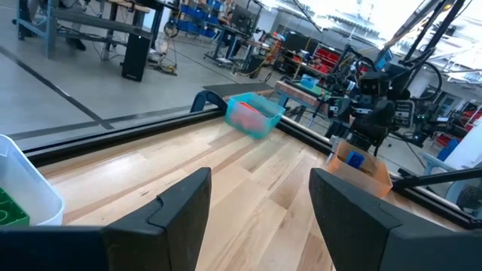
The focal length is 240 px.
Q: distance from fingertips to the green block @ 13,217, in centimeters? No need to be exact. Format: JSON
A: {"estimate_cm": 23}
